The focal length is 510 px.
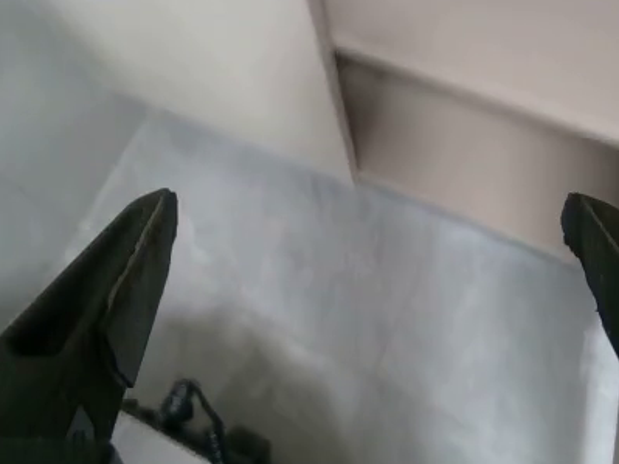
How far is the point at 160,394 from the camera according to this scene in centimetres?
81.9

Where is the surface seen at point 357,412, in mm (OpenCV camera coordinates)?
(72, 266, 758)

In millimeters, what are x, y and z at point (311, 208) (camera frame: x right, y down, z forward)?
(4, -40, 857)

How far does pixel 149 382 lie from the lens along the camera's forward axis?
0.830 meters

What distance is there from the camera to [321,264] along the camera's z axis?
0.829 m

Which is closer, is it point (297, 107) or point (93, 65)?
point (297, 107)

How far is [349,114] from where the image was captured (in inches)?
29.36

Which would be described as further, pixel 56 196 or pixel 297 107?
pixel 56 196

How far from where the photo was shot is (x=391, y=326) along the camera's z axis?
78.2 centimetres

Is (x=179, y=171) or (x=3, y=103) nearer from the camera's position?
(x=3, y=103)

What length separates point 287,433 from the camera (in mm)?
774

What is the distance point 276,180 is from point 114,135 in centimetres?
29.0

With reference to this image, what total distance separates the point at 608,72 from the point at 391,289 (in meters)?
0.467

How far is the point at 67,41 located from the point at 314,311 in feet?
1.748

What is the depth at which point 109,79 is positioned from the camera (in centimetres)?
80.7

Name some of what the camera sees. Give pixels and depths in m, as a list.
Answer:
- grey tiled floor (354,345): 0.785 m

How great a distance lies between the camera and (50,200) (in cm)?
83.3

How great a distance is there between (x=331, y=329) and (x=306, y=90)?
40.5 cm
